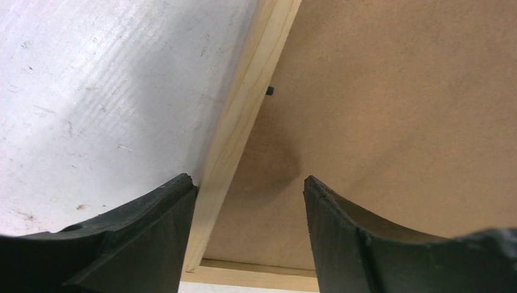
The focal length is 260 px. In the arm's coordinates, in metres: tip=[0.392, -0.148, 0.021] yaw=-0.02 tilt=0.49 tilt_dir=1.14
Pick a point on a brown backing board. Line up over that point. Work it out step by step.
Brown backing board: at (386, 118)
Where the gripper would land: (245, 173)
Gap right in the picture: about 0.085 m
Gap up in the picture: about 0.029 m
Picture right, in the arm's axes = (cos(yaw), sin(yaw)) = (cos(-0.02), sin(-0.02)) = (1.000, -0.020)
Picture up, in the arm's axes = (-sin(yaw), cos(yaw)) = (0.020, 1.000)
Move = gap right * picture right + gap up * picture up = 0.085 * (1.000, -0.020) + 0.029 * (0.020, 1.000) = (0.086, 0.027) m
Target = tip + move = (0.392, -0.148) + (0.086, 0.027) = (0.478, -0.121) m
Distance to move = sqrt(0.086^2 + 0.027^2) = 0.090 m
Lined up already (within 0.02 m)? 0.090 >= 0.02, so no
